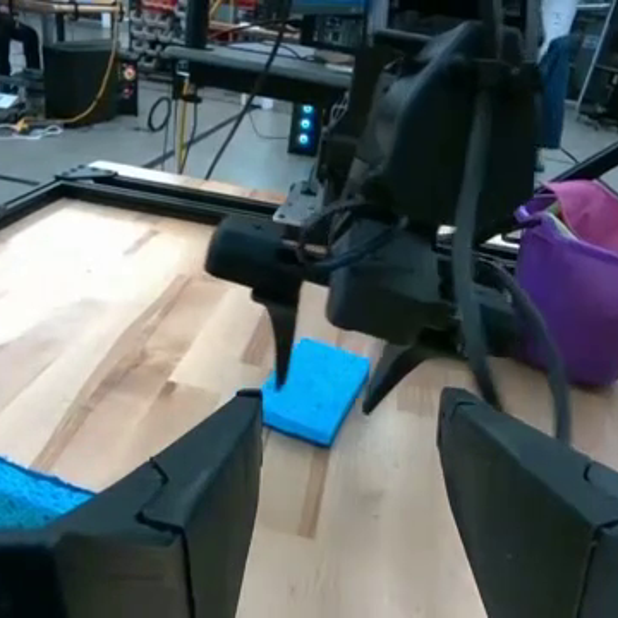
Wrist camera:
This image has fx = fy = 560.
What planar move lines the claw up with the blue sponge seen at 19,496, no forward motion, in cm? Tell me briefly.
About 13.3 cm to the left and 10.0 cm down.
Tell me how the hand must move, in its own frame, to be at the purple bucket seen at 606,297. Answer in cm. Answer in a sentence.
Measured from the fingertips in the tool frame, the purple bucket seen at 606,297 lies 22.5 cm to the right, 8.1 cm down and 31.7 cm forward.
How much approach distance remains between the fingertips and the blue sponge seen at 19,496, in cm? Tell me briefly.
Estimated 10.0 cm.
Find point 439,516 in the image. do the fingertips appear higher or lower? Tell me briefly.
In the image, the fingertips appear higher than point 439,516.
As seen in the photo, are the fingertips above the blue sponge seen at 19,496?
Yes.
